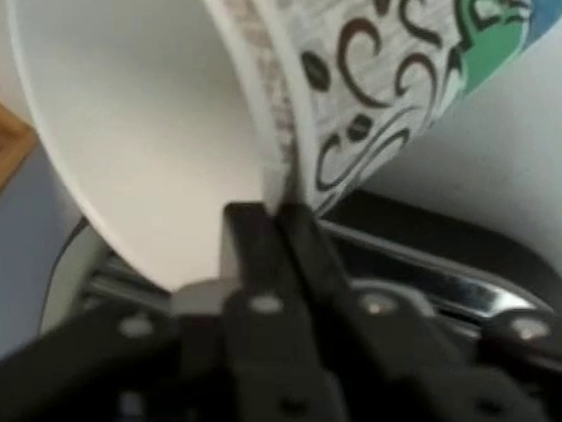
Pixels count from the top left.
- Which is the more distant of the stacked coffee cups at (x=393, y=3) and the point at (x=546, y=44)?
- the point at (x=546, y=44)
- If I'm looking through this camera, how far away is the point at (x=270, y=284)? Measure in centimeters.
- 13.8 cm
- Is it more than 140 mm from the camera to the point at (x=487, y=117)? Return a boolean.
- true
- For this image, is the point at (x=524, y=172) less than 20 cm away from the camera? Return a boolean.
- false
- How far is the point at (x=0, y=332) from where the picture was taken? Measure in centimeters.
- 40.3 cm
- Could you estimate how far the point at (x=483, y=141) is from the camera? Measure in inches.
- 13.3 in
